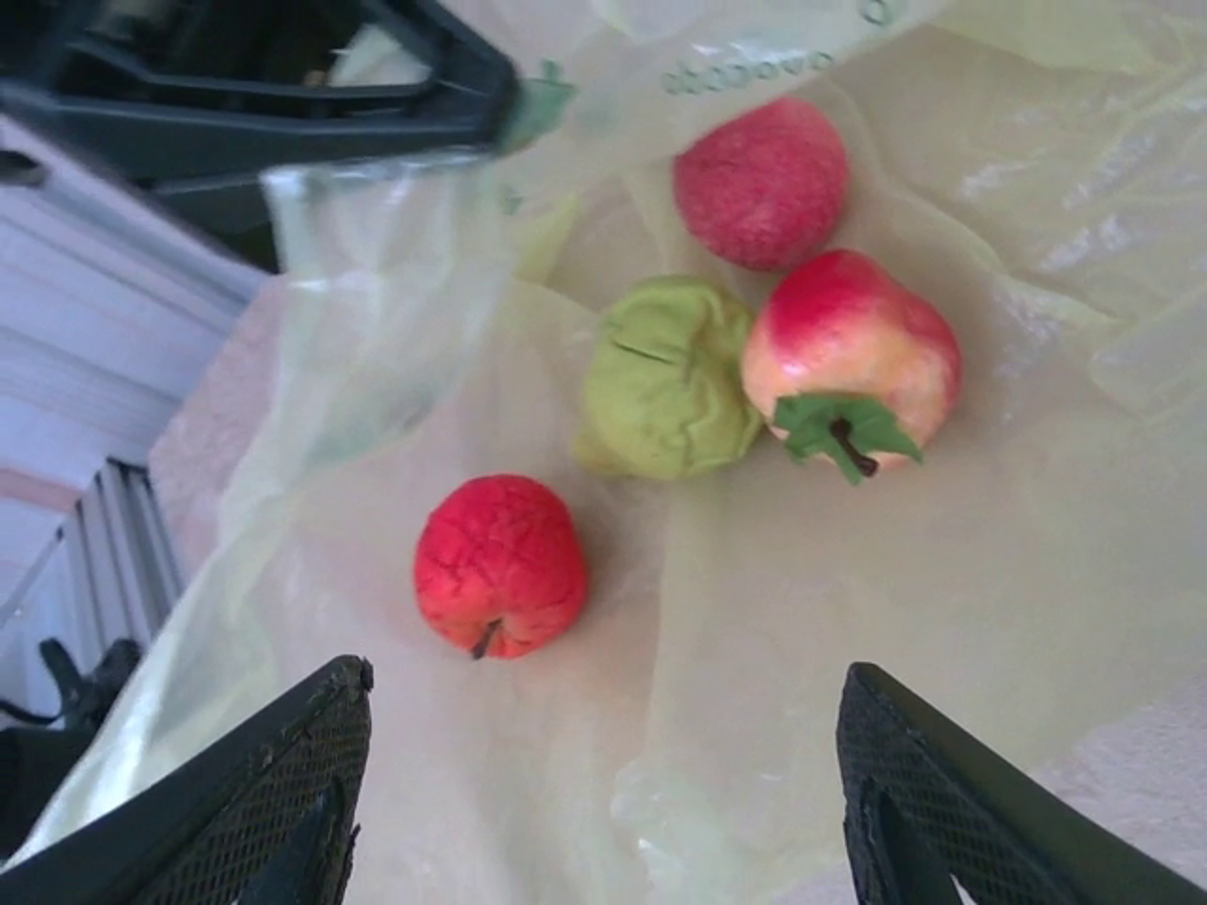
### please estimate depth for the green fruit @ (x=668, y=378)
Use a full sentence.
The estimated depth of the green fruit @ (x=668, y=378) from the camera is 22.8 cm.

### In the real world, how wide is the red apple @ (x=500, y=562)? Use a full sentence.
A grasp on the red apple @ (x=500, y=562) requires a jaw opening of about 6.1 cm.

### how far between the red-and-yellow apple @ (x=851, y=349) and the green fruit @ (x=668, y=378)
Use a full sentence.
Going straight from the red-and-yellow apple @ (x=851, y=349) to the green fruit @ (x=668, y=378) covers 5.5 cm.

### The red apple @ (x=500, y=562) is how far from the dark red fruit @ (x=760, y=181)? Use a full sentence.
distance from the dark red fruit @ (x=760, y=181) to the red apple @ (x=500, y=562) is roughly 15.7 cm

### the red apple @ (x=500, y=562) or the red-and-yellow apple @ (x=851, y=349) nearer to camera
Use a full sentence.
Looking at the red apple @ (x=500, y=562) and the red-and-yellow apple @ (x=851, y=349), the camera sits closer to the red-and-yellow apple.

